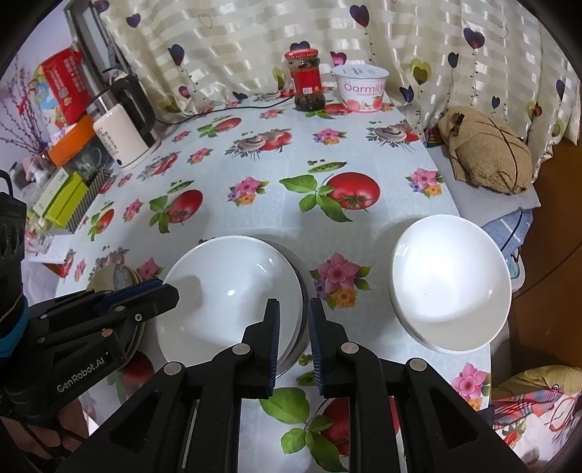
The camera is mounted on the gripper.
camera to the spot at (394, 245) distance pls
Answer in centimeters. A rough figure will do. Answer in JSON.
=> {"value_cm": 21}
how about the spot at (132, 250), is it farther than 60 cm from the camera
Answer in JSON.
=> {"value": false}
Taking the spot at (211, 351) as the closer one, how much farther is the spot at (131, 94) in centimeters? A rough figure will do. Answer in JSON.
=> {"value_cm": 17}
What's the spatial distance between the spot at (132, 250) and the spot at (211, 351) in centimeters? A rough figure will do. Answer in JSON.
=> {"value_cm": 25}
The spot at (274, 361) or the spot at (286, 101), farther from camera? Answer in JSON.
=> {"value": "spot at (286, 101)"}
